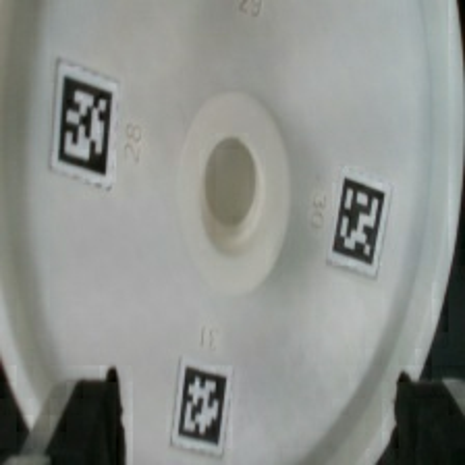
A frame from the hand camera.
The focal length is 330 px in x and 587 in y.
[request] so where's the white hollow stub relative to the camera? x, y, z please, in m, axes x forward, y left, z up.
[reply] (0.142, 0.000, 0.014)
[request] pos of the disc relative to cam, x forward, y left, z up, in m
[reply] (0.145, -0.005, 0.004)
